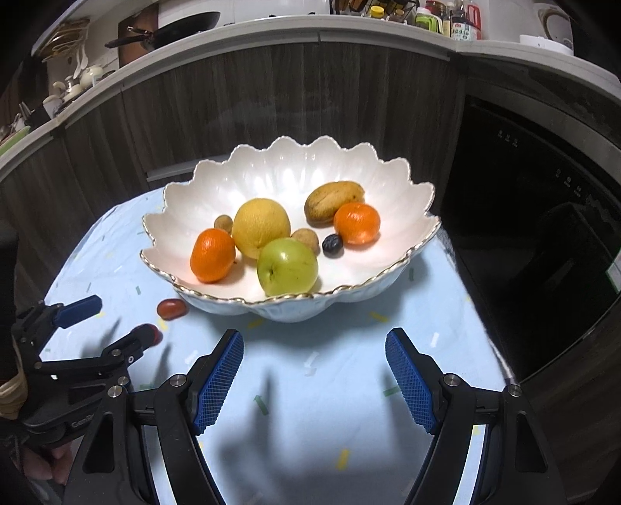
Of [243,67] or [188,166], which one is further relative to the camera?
[188,166]

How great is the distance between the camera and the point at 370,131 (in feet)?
1.90

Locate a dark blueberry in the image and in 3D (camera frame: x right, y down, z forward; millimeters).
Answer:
[332, 244], at (17, -22, 221)

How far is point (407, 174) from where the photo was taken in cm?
23.7

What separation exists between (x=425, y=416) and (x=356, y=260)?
0.17 meters

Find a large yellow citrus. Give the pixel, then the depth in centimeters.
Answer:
(261, 226), 19.4 centimeters

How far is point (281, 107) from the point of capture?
1.711 feet

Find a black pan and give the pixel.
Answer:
(182, 23)

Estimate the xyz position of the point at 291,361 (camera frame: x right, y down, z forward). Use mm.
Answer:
(-17, 68, 166)

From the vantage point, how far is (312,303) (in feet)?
0.42

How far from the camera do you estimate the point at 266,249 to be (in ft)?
0.58

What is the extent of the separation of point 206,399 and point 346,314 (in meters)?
0.14

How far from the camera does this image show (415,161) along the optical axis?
641 mm

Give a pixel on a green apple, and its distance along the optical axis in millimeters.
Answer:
[286, 266], 168 millimeters

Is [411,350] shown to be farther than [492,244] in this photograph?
No

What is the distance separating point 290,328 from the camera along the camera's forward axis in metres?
0.19

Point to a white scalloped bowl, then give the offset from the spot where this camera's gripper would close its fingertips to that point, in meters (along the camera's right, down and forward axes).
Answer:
[248, 186], offset (-0.091, -0.149, 0.179)

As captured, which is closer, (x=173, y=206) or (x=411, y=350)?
(x=411, y=350)

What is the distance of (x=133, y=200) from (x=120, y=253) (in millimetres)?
172

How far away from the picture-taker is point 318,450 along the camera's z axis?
0.12m

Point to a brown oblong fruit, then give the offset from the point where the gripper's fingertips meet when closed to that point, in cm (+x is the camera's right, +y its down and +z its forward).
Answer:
[333,201], offset (1.9, -10.7, 11.7)

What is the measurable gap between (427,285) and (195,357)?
0.692 feet

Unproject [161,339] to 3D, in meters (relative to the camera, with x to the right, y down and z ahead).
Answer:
(-0.137, 0.064, 0.177)
